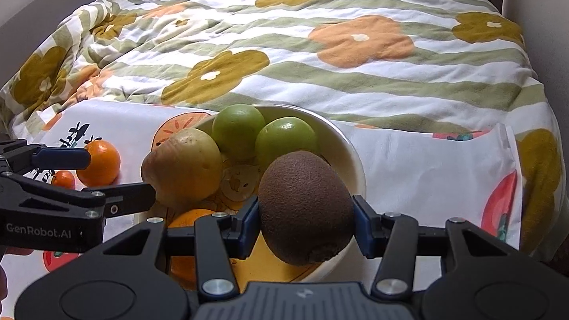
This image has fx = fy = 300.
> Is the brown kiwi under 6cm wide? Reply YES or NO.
YES
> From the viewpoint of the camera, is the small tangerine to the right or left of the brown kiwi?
left
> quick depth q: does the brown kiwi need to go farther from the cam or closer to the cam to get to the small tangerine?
farther
